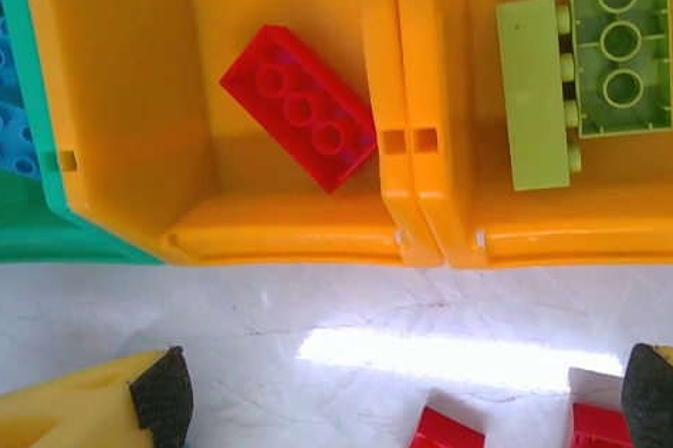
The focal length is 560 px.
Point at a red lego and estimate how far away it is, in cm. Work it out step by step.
Pixel: (278, 80)
Endpoints: (246, 48), (362, 163)
Size in pixels = √((362 - 246)² + (163 - 48)²) = 163 px
Physical size ≈ 6.5 cm
Distance = focal length × physical size / size in pixels = 560 × 6.5 / 163 = 22.3 cm
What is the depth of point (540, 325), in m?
0.241
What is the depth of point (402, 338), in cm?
25.9
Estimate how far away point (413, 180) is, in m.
0.157
